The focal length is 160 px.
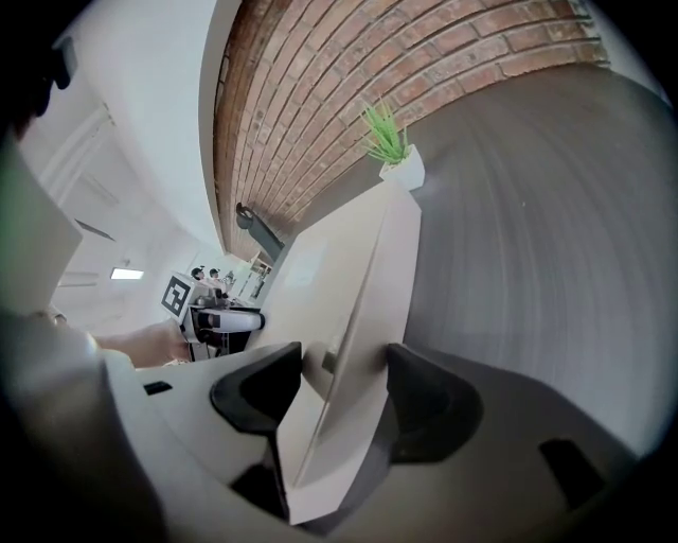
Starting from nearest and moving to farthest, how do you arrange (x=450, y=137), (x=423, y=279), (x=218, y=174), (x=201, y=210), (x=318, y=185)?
(x=423, y=279) < (x=450, y=137) < (x=318, y=185) < (x=218, y=174) < (x=201, y=210)

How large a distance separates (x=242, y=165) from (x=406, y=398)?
3.910 feet

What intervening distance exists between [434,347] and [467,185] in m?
0.175

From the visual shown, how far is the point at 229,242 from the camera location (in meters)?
2.787

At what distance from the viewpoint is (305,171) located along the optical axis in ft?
2.319

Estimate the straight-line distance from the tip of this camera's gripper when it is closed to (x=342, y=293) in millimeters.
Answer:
36

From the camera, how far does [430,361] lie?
0.058m

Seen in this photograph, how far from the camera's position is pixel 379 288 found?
0.105 metres

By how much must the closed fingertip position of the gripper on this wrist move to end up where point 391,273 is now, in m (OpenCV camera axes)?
(0.043, -0.048, 0.006)

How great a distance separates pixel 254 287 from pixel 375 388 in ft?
6.604

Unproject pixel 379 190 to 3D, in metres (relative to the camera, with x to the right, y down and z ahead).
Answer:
(0.035, -0.070, 0.137)

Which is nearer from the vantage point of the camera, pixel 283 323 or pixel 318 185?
pixel 283 323

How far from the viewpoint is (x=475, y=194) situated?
130 millimetres

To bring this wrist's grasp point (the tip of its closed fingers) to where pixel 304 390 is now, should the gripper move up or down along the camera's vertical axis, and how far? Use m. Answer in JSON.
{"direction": "down", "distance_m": 0.029}

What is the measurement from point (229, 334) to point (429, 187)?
425mm

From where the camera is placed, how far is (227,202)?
4.265ft

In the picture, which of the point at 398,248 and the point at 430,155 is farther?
the point at 430,155

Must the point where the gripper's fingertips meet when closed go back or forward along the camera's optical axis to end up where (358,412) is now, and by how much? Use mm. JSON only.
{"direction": "back", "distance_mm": 26}

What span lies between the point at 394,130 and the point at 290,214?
1.081 m

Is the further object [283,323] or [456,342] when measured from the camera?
[283,323]

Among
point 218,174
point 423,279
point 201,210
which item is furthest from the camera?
point 201,210

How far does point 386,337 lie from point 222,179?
1.485 m

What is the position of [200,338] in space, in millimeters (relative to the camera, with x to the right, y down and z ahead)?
(-248, 127, 212)

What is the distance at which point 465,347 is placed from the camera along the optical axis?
86mm

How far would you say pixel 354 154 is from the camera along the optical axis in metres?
0.544

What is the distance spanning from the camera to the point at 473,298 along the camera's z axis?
0.097 meters

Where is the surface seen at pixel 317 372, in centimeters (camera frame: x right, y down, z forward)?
(-1.5, 6.7, 8.9)
